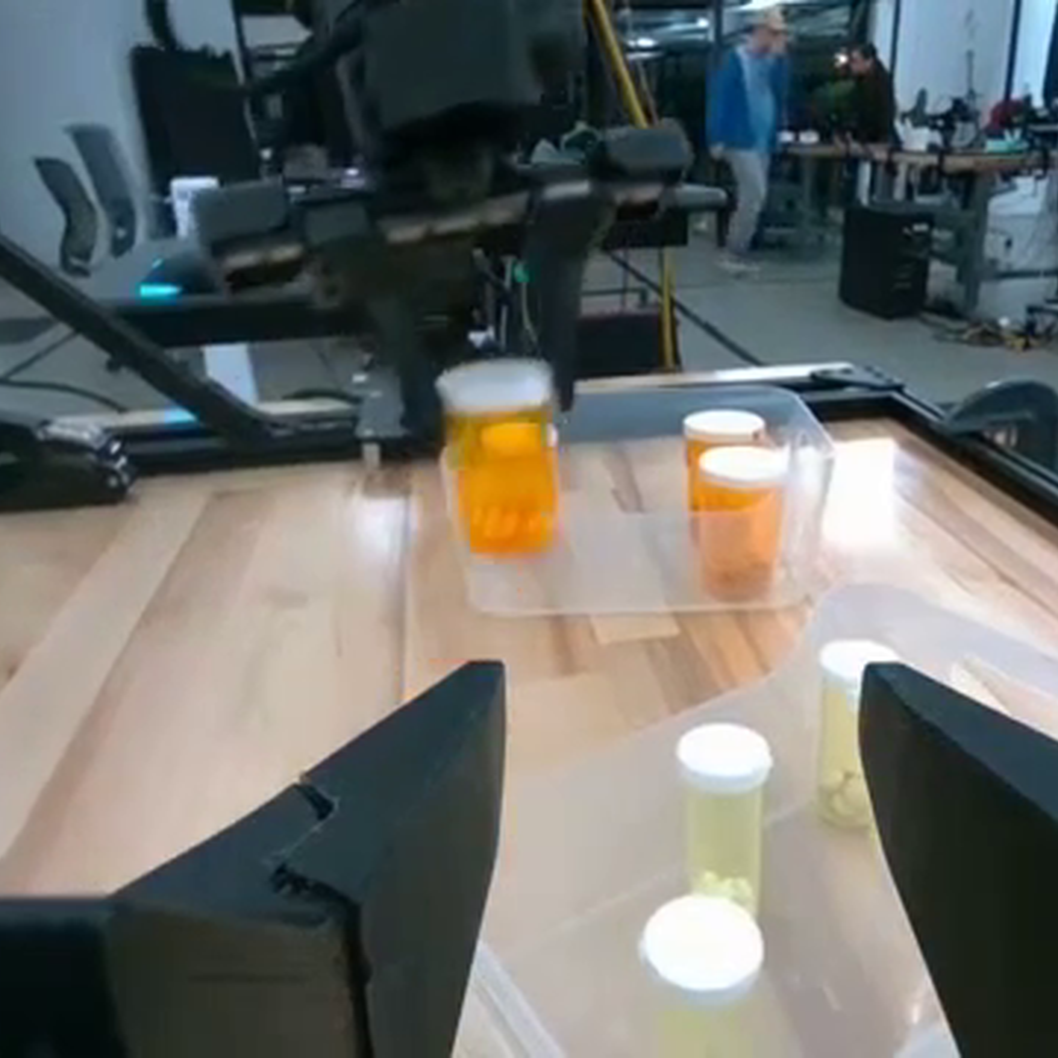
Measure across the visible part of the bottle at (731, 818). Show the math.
True size: about 2.2 cm
Endpoints: (686, 818), (762, 818)
Size in the image = 762 - 686 = 76 px
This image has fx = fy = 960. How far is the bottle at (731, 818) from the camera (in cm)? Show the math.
Distance = focal length * true size / size in the image = 960 * 2.2 / 76 = 27.8 cm
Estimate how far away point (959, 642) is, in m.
0.331
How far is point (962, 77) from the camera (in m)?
4.822
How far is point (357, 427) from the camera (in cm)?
74.5
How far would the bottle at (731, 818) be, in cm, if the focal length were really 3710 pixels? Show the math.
Distance = focal length * true size / size in the image = 3710 * 2.2 / 76 = 107.4 cm
